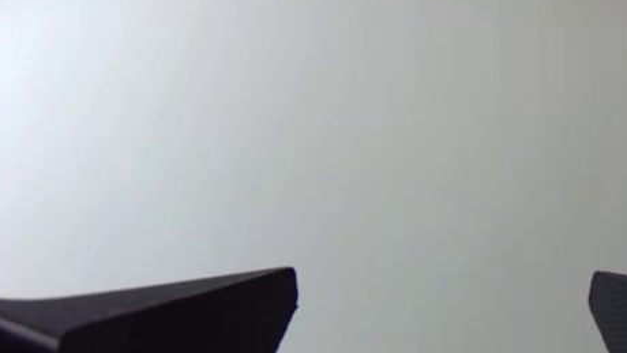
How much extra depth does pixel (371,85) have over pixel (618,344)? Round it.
around 65 cm
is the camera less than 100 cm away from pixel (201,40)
yep
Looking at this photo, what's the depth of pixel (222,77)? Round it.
around 77 cm
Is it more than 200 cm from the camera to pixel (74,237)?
nope
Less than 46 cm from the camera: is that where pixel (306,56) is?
nope
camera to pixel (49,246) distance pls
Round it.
around 73 cm
